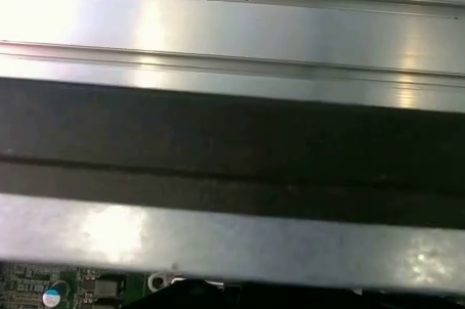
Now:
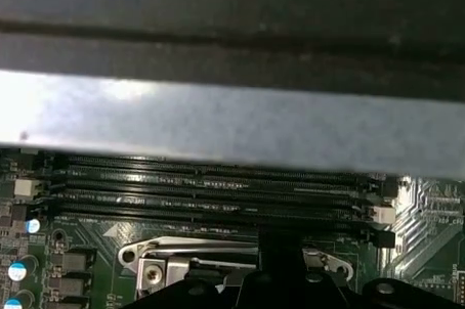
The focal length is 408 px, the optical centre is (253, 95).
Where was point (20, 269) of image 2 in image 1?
[54, 296]
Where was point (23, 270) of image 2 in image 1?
[56, 297]
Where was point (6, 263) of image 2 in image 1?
[39, 289]
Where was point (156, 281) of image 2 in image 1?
hidden
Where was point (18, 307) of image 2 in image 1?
out of view
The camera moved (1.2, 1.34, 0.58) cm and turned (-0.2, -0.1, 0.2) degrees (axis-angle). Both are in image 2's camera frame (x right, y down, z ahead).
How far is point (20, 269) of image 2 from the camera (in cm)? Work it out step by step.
Match in image 1: (54, 296)
Lens distortion: small
With the camera's turn undone = (54, 296) rotated by (0.2, 0.1, -0.2) degrees = (56, 295)
Shift in x = 56 - 20 = 36 px
Pixels from centre = 56 - 253 = -197 px
Depth = (focal length · move right - pixels from centre · move ahead) / shift = (408 · 1.2 - (-197) · 0.58) / 36 = (489.6 - (-114.26)) / 36 = 603.86 / 36 = 16.8 cm
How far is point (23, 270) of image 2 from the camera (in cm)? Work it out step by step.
Match in image 1: (56, 297)
Lens distortion: small
With the camera's turn undone = (56, 297) rotated by (0.2, 0.1, -0.2) degrees = (58, 296)
Shift in x = 58 - 23 = 35 px
Pixels from centre = 58 - 253 = -195 px
Depth = (focal length · move right - pixels from centre · move ahead) / shift = (408 · 1.2 - (-195) · 0.58) / 35 = (489.6 - (-113.1)) / 35 = 602.7 / 35 = 17.2 cm
